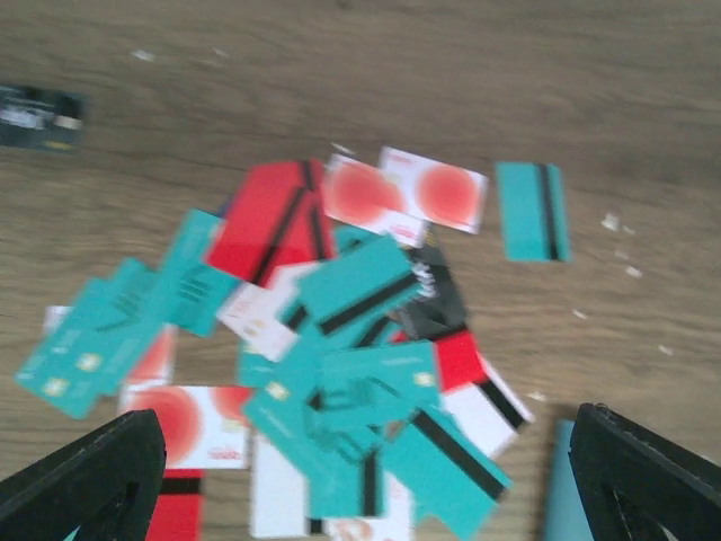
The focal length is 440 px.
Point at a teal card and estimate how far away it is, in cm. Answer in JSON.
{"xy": [448, 476], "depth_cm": 31.1}
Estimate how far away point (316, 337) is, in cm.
32.3
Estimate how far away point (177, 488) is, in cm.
29.3
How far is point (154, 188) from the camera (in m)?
0.339
